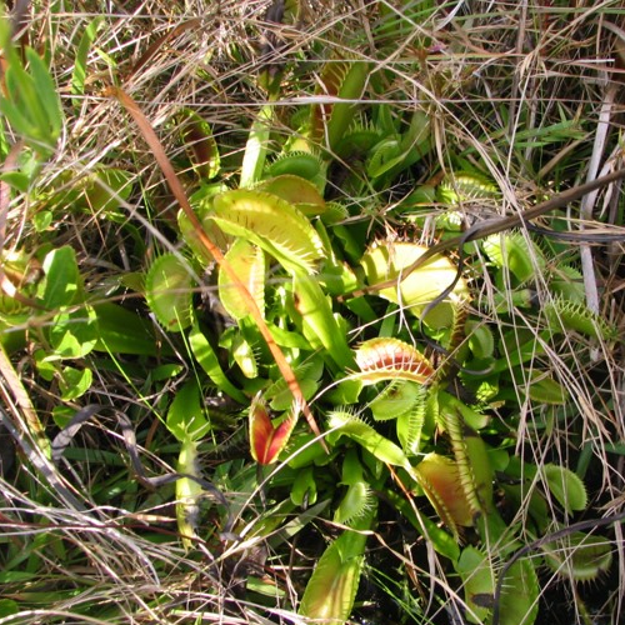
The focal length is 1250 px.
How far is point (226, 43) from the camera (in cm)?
36.0
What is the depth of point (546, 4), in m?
0.367
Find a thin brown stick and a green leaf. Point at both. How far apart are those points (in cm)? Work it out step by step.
Thin brown stick: pixel (214, 248), depth ~ 30.0 cm
Green leaf: pixel (336, 581), depth ~ 32.6 cm
Offset across the image ~ 9.0 cm
Depth offset = 32.6 - 30.0 = 2.6 cm
Straight-line distance = sqrt(offset across the image**2 + depth offset**2) = sqrt(9.0**2 + 2.6**2) = 9.4 cm
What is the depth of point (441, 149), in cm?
35.5
